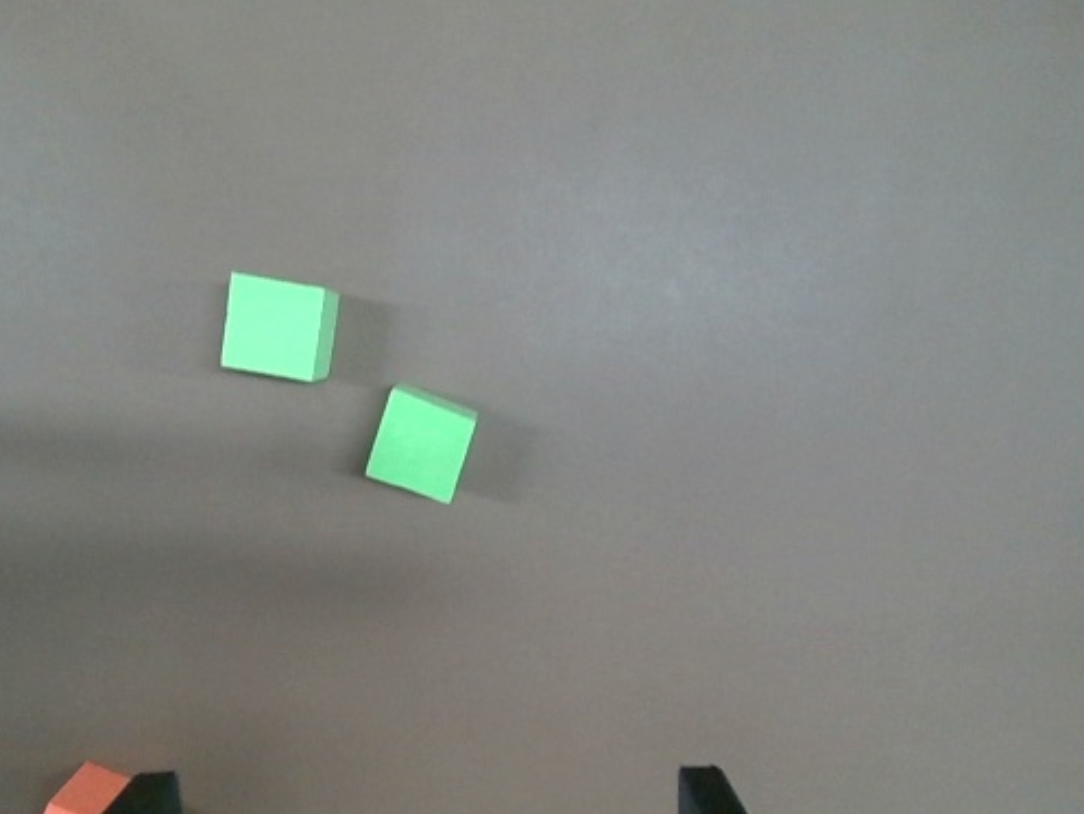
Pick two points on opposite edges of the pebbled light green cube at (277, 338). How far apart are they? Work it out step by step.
Real size ≈ 5.9 cm
Endpoints: (271, 373), (287, 283)
Size in the image = √((287 - 271)² + (373 - 283)²) = 91 px
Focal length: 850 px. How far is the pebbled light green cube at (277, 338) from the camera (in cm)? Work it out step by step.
Depth = focal length × real size / size in the image = 850 × 5.9 / 91 = 55.1 cm
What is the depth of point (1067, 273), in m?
0.583
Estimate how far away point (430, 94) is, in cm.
57.0
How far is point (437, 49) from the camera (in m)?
0.565
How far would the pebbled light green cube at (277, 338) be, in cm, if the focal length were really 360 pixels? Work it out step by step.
Depth = focal length × real size / size in the image = 360 × 5.9 / 91 = 23.3 cm
